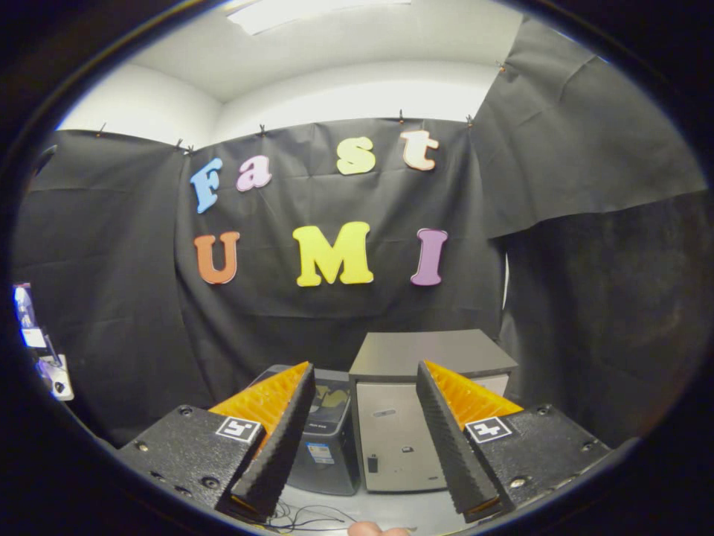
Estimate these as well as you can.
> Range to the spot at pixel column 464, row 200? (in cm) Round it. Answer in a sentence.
From the lens, the spot at pixel column 464, row 200 is about 104 centimetres away.
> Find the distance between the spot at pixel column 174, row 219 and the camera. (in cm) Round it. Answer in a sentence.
The camera depth at the spot at pixel column 174, row 219 is 112 centimetres.
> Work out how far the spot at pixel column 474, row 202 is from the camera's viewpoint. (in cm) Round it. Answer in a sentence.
Along the camera's viewing axis, the spot at pixel column 474, row 202 is 102 centimetres out.
